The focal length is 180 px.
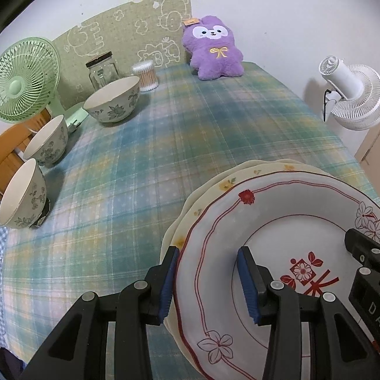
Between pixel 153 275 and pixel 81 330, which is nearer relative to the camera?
pixel 81 330

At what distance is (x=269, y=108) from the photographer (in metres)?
0.278

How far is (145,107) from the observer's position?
346 millimetres

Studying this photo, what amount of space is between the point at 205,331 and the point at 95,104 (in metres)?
0.401

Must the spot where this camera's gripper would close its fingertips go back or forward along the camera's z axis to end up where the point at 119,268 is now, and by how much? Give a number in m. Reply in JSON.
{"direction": "forward", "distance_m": 0.041}

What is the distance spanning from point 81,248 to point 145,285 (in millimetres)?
166

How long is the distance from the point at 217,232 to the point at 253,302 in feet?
0.188

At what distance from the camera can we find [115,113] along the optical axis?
285mm

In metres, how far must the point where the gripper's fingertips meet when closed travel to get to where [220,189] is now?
0.050

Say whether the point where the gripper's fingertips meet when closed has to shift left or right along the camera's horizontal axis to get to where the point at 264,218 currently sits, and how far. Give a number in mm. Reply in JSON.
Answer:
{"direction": "right", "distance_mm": 45}

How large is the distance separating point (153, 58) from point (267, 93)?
360mm

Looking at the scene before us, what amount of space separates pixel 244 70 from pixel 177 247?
50.0 centimetres

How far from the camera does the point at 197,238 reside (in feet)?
0.366

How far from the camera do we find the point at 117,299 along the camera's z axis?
7.0 cm

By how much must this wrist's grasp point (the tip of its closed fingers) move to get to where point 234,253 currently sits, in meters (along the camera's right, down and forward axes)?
(0.019, 0.000, -0.008)

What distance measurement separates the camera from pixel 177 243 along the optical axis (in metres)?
0.124

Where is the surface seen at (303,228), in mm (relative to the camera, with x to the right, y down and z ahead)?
(91, 30, 122)

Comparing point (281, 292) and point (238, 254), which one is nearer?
point (281, 292)

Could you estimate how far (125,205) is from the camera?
21.1 cm

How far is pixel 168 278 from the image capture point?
3.39 inches

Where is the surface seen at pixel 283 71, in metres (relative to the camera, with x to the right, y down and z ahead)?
(0.324, -0.449, 0.489)

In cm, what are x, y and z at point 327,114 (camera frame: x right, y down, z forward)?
(47.9, -28.7, 46.5)

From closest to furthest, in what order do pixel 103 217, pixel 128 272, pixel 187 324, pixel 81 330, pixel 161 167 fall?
1. pixel 81 330
2. pixel 187 324
3. pixel 128 272
4. pixel 103 217
5. pixel 161 167

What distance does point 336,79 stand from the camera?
0.334 m

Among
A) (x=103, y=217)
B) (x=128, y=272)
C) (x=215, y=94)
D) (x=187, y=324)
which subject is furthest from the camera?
(x=215, y=94)

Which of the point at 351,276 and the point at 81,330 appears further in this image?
the point at 351,276

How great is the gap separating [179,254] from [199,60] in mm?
435
